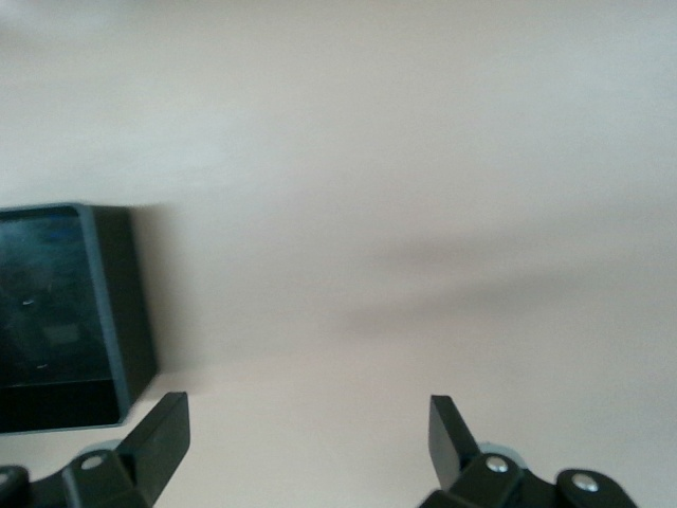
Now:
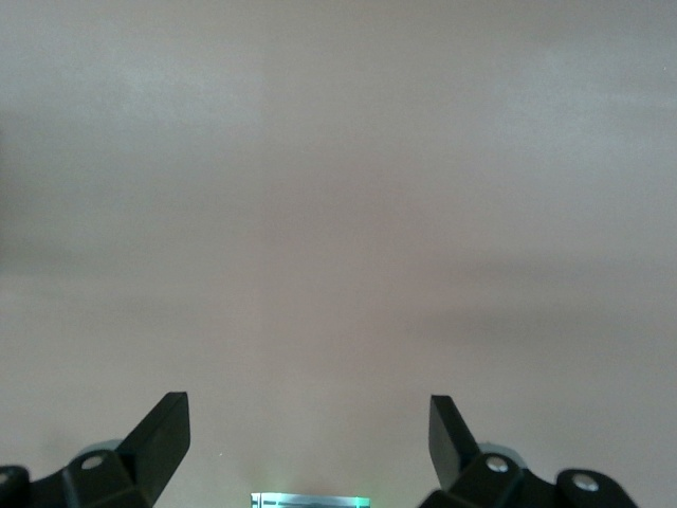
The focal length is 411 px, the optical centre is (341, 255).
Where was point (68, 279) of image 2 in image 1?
[284, 373]
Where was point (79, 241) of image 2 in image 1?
[291, 328]
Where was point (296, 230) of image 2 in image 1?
[529, 259]
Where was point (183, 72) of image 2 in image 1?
[379, 120]
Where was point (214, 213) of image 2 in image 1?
[435, 262]
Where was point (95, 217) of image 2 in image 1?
[305, 298]
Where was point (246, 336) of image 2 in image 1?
[491, 389]
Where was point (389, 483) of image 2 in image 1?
out of view
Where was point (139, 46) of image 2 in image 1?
[328, 105]
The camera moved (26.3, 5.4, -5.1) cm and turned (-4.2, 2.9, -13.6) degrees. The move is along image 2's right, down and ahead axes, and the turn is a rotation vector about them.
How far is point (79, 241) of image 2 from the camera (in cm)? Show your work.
Match in image 1: (291, 328)
Lens distortion: small
With the camera's turn undone = (291, 328) rotated by (4.2, -2.9, 13.6) degrees = (258, 282)
Parallax in x = 258 - 79 = 179 px
Pixels from centre = 258 - 341 = -83 px
Depth = (focal length * move right - pixels from centre * move ahead) / parallax = (411 * 26.3 - (-83) * (-5.1)) / 179 = (10809.3 - 423.3) / 179 = 10386 / 179 = 58.0 cm
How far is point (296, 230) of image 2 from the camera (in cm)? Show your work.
Match in image 1: (529, 259)
Lens distortion: small
With the camera's turn undone = (529, 259) rotated by (4.2, -2.9, 13.6) degrees = (502, 270)
Parallax in x = 502 - 296 = 206 px
Pixels from centre = 502 - 341 = 161 px
Depth = (focal length * move right - pixels from centre * move ahead) / parallax = (411 * 26.3 - 161 * (-5.1)) / 206 = (10809.3 - (-821.1)) / 206 = 11630.4 / 206 = 56.5 cm
